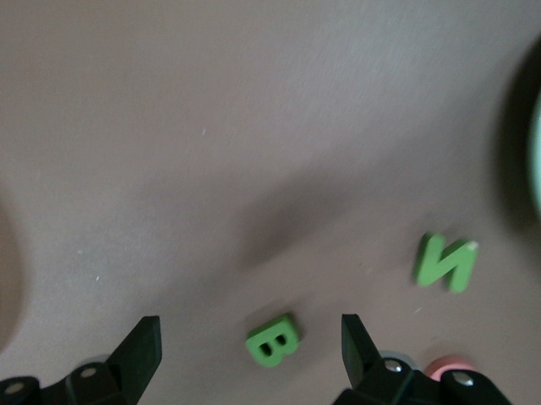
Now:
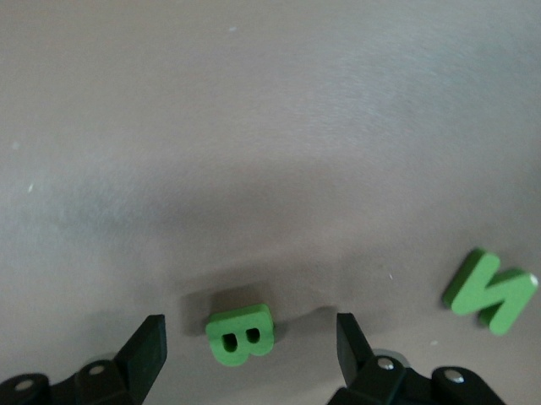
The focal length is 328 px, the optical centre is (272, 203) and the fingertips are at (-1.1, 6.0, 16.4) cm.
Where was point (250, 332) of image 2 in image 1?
[279, 338]
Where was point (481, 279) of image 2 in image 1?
[434, 256]
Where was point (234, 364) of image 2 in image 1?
[273, 364]
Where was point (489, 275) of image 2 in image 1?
[439, 252]
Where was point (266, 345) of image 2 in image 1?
[293, 345]
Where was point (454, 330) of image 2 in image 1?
[428, 296]
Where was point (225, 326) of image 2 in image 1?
[259, 338]
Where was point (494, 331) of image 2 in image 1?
[457, 289]
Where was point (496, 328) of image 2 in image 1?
[457, 287]
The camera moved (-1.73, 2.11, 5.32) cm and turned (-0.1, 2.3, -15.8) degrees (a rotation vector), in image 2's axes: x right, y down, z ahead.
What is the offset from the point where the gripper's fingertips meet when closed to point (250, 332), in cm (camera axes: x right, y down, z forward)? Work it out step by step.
Same point in image 1: (279, 338)
Lens distortion: small
With the camera's turn undone = (279, 338) rotated by (0.1, -2.3, 15.8) degrees = (229, 333)
Disparity in x = 229 - 250 = -21 px
Pixels from centre = 229 - 272 = -43 px
Depth = (focal length · move right - pixels from centre · move ahead) / disparity = (328 · (-1.73) - (-43) · 5.32) / (-21) = (-567.44 - (-228.76)) / (-21) = -338.68 / (-21) = 16.1 cm
Right of the camera = (x - centre x) · depth / focal length = (250 - 272) · 16.1 / 328 = -1.1 cm
Down from the camera = (y - centre y) · depth / focal length = (332 - 203) · 16.1 / 328 = 6.3 cm
Offset = (right, down, depth) - fingertips = (-1.1, 6.3, 16.1) - (-1.1, 6.0, 16.4) = (0.0, 0.3, -0.3) cm
Between the fingers? yes
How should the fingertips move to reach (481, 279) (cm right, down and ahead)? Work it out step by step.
Same point in image 1: (434, 256)
Lens distortion: small
With the camera's turn undone = (434, 256) rotated by (0.1, -2.3, 15.8) degrees = (398, 294)
Disparity in x = 398 - 481 = -83 px
Pixels from centre = 398 - 272 = 126 px
Depth = (focal length · move right - pixels from centre · move ahead) / disparity = (328 · (-1.73) - 126 · 5.32) / (-83) = (-567.44 - 670.32) / (-83) = -1237.76 / (-83) = 14.9 cm
Right of the camera = (x - centre x) · depth / focal length = (481 - 272) · 14.9 / 328 = 9.5 cm
Down from the camera = (y - centre y) · depth / focal length = (279 - 203) · 14.9 / 328 = 3.5 cm
Offset = (right, down, depth) - fingertips = (9.5, 3.5, 14.9) - (-1.1, 6.0, 16.4) = (10.6, -2.5, -1.5) cm
Between the fingers? no
